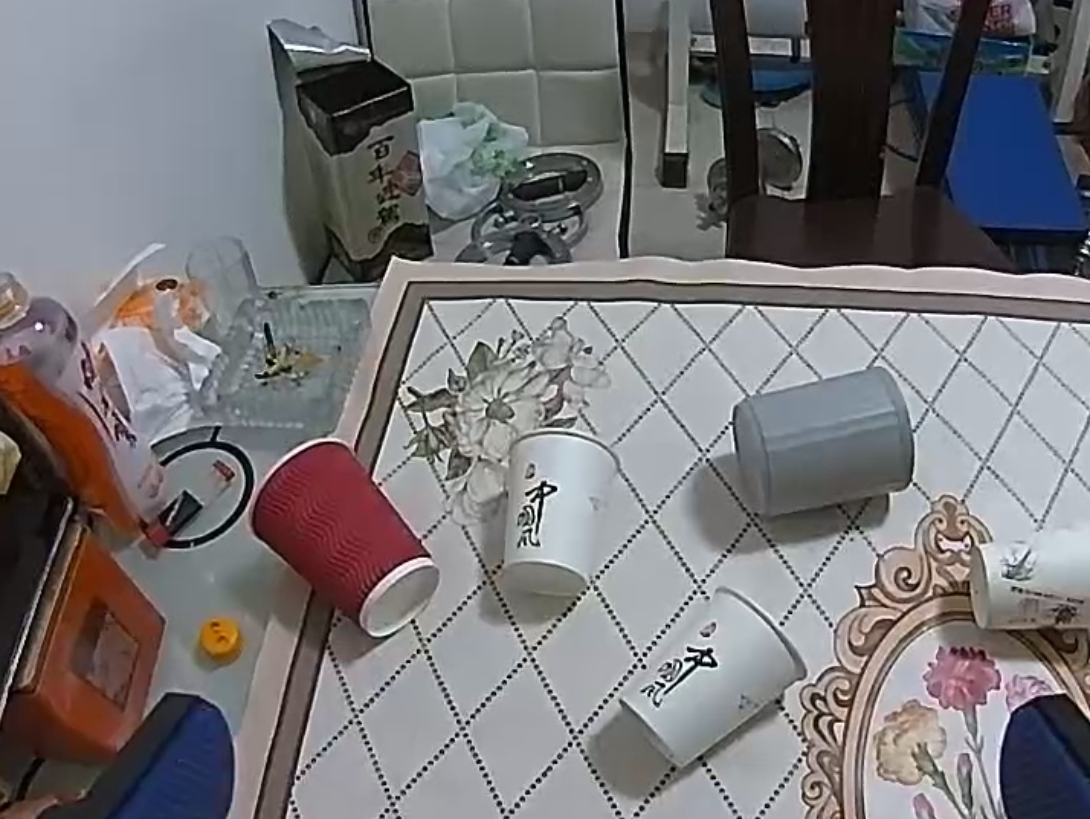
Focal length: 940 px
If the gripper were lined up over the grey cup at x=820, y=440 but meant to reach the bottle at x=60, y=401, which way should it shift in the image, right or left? left
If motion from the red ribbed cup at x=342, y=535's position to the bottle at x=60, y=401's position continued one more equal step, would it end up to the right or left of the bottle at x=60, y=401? left
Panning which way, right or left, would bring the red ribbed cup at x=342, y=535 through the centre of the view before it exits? left
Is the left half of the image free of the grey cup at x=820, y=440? yes
